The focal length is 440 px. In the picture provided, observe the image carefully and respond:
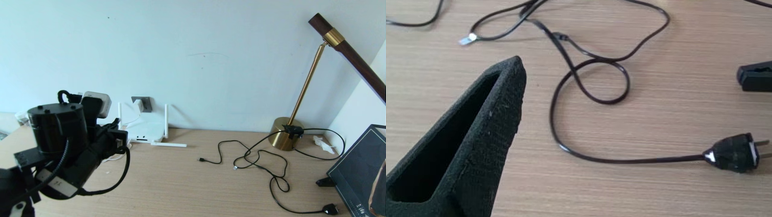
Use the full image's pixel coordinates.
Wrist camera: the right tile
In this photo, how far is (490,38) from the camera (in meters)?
0.513

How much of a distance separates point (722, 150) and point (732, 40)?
0.166 m

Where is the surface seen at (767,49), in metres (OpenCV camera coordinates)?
(0.205, -0.065, 0.450)

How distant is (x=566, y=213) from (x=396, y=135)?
18.5 cm

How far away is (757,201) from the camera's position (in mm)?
339

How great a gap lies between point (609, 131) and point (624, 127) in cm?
1.5

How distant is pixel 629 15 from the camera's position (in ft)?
1.690

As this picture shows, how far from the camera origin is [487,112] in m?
0.099

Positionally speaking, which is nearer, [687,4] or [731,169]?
[731,169]

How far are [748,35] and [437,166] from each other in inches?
17.44

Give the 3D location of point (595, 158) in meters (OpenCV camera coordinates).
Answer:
(0.016, 0.043, 0.385)

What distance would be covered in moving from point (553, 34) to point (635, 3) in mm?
111

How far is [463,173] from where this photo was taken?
0.087m

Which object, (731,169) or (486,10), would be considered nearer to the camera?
(731,169)

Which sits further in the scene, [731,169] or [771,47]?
[771,47]

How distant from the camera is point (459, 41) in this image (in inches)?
20.38

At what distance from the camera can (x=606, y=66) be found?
46.4 cm

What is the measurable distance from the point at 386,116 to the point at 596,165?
213mm

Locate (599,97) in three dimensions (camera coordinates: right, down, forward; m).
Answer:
(0.022, -0.011, 0.436)

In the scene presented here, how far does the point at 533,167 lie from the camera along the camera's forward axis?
39.3 centimetres

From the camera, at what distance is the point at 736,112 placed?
0.401 meters
